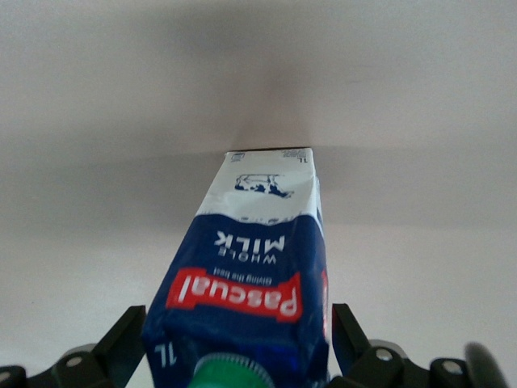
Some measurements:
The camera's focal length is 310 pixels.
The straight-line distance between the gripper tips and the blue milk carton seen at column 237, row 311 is 4.4 cm.
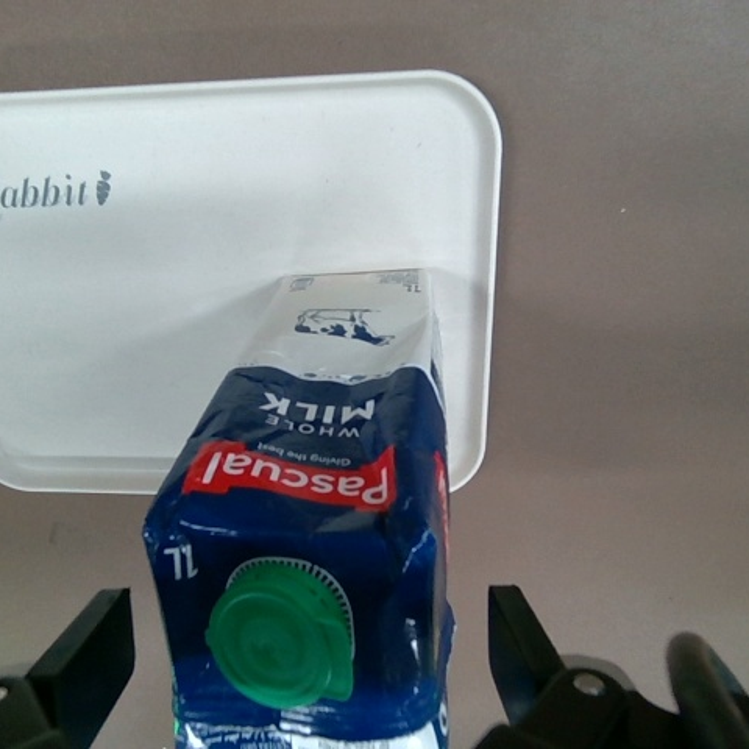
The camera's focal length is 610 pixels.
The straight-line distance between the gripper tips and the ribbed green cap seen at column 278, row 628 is 3.6 cm.
